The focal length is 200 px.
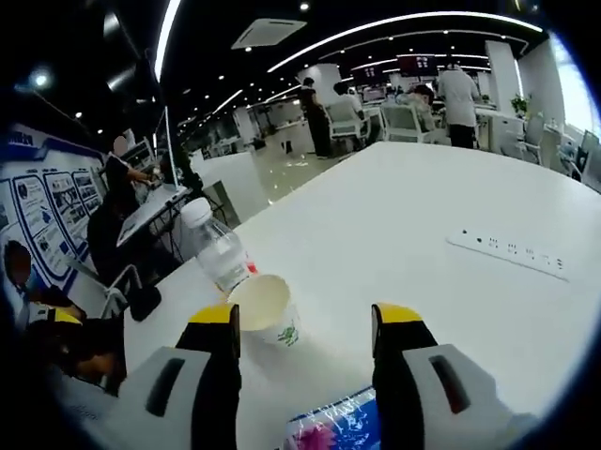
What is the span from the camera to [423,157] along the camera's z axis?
58.5 cm

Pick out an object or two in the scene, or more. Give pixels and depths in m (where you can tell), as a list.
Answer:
- upright water bottle (214, 247)
- white table (451, 309): 0.176 m
- paper cup (266, 309): 0.176 m

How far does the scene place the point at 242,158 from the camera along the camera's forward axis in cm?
179.2

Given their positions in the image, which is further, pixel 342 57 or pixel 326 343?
pixel 342 57

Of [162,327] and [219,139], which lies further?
[219,139]

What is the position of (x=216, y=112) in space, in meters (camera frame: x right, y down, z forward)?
(-2.382, -2.947, 4.412)

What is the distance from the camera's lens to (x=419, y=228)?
0.317 m

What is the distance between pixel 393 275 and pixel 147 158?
5341 mm

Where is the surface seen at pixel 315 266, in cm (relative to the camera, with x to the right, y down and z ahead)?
(1.7, 7.3, 31.7)

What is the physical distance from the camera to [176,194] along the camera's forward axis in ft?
1.508

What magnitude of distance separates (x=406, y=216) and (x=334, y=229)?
0.147m

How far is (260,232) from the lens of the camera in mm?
458

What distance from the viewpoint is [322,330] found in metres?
0.217

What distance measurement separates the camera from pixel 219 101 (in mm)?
4305

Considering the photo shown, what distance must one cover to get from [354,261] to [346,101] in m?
2.555

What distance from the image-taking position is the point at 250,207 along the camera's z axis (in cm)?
198.6

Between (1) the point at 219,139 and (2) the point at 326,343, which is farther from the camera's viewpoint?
(1) the point at 219,139

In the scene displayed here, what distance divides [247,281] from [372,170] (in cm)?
53.1
